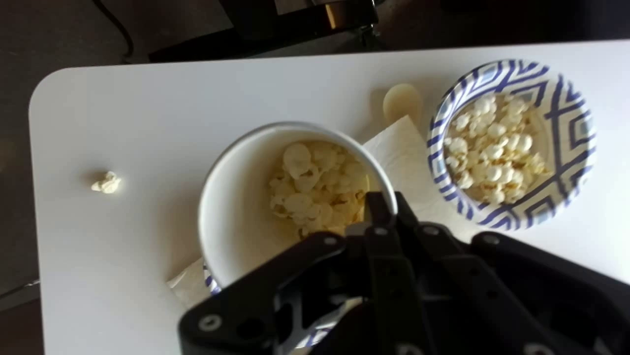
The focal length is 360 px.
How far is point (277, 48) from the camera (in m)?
0.982
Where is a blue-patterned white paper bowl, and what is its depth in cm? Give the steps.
Pixel: (519, 78)
Edges: (470, 220), (552, 71)
Size in the image = sqrt((552 - 470)**2 + (220 - 71)**2) = 170 px
Physical size ~ 14.8 cm
Distance from the camera = focal length * physical size / size in the image = 360 * 14.8 / 170 = 31.3 cm
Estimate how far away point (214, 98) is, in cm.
35.4
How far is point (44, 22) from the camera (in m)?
1.103
